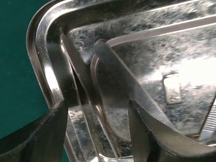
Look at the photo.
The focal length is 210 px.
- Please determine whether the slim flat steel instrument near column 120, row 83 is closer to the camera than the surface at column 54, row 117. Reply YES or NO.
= NO
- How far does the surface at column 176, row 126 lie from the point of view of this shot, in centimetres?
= 17.0
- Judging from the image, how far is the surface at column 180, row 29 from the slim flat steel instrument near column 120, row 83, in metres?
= 0.058
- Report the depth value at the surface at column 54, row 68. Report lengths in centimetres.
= 15.6
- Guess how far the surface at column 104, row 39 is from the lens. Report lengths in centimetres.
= 14.5
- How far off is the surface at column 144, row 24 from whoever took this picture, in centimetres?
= 13.8
